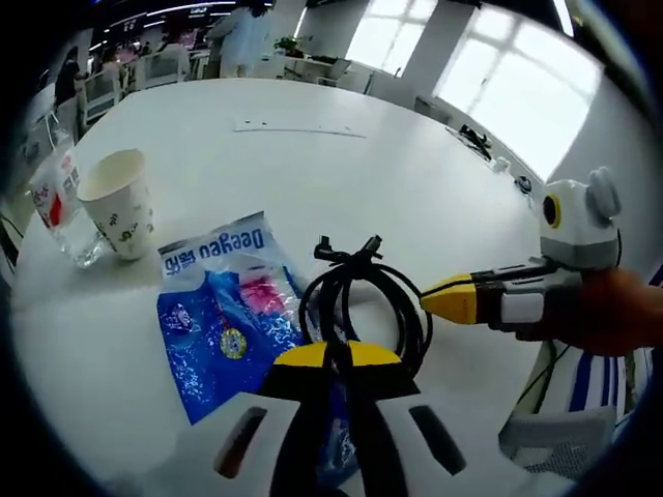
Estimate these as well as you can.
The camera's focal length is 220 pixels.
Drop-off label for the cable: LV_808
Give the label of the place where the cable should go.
The cable should go to LV_808.

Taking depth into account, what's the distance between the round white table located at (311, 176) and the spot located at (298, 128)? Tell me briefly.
It's about 7 inches.

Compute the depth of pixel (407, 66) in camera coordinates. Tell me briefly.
The depth is 87 inches.

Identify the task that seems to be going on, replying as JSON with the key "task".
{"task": "picking up a coiled black cable from a white table"}

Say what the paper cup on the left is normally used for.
Holding drinks

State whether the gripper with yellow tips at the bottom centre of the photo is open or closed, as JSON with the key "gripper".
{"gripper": "closed"}

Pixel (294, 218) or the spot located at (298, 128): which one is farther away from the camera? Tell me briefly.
It's the spot located at (298, 128).

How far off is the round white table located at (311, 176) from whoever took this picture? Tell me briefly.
11 inches or so.

